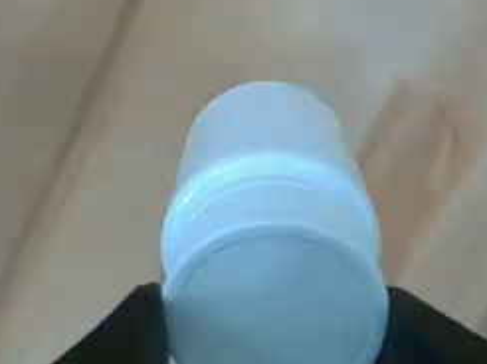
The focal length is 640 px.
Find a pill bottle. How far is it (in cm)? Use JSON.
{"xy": [272, 262], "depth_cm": 9.5}
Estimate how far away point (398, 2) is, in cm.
24.0
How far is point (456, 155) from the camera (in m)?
0.257
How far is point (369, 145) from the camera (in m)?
0.254
